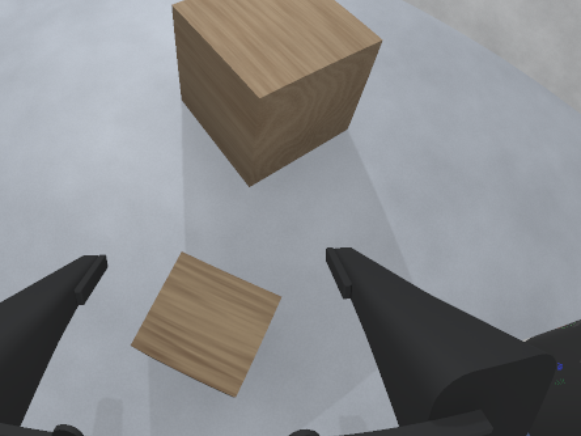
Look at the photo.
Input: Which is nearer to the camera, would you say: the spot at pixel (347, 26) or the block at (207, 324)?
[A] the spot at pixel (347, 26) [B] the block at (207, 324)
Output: [B]
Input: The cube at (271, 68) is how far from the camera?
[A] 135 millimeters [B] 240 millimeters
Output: [A]
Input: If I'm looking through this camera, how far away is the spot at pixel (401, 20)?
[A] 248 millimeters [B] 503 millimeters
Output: [A]
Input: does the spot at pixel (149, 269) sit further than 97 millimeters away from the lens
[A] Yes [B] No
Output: [A]
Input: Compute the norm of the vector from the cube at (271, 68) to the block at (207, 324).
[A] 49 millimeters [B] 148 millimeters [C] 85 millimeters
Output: [C]
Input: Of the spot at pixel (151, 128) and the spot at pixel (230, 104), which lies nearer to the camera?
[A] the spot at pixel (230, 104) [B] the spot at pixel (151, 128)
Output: [A]
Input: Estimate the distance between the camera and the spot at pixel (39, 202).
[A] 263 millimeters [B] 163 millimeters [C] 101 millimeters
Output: [B]
